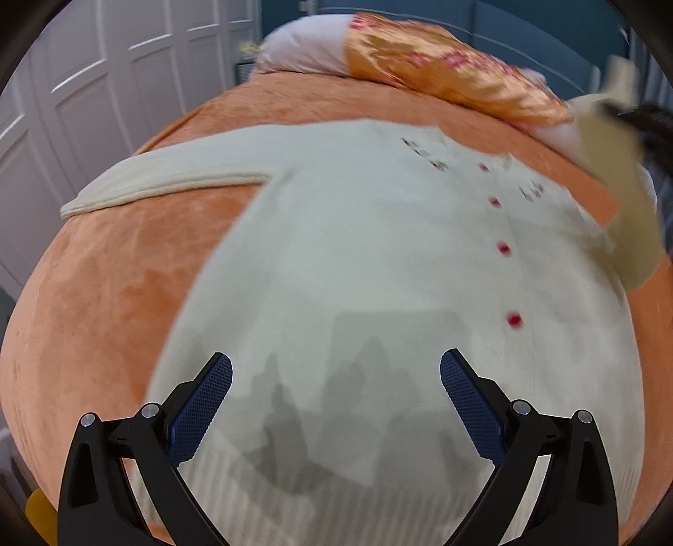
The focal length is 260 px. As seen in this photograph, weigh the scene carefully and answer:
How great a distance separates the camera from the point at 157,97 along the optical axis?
29.29 inches

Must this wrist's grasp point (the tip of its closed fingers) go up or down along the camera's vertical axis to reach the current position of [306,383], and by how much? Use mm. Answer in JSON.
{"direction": "down", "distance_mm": 26}

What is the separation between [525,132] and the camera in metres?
0.530

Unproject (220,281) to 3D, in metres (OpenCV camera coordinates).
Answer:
(-0.085, -0.001, 0.175)

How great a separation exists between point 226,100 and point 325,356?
24.76 inches

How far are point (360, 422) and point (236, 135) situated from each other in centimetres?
37.9

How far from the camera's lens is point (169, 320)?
0.161 m

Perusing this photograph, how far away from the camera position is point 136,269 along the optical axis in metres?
0.184

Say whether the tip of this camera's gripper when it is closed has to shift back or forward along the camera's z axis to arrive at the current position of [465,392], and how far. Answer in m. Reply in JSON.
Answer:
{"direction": "back", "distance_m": 0.048}

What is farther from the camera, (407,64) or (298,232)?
(407,64)

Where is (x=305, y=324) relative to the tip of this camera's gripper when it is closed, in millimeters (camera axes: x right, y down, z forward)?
(-21, -7, 39)

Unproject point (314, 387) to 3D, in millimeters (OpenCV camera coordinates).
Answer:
(-14, 63, 146)

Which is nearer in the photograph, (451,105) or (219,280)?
(219,280)

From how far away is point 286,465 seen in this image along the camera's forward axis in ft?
0.384

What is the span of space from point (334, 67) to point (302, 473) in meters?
0.934

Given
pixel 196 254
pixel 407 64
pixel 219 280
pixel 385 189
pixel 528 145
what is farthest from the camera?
pixel 407 64

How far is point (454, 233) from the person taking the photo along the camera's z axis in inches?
8.98

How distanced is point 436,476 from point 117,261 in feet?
1.039

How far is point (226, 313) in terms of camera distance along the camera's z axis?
166mm

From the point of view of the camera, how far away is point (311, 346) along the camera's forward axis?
16.1 cm

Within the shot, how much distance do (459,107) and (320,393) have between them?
78.0cm

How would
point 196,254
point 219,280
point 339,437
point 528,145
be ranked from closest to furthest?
point 339,437, point 219,280, point 196,254, point 528,145

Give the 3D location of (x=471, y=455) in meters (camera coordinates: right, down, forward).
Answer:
(0.083, 0.109, 0.120)

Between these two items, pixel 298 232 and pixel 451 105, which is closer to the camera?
pixel 298 232

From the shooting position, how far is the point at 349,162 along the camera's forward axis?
0.949 feet

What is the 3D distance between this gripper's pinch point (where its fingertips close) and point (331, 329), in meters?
0.038

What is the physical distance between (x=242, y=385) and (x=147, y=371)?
0.244ft
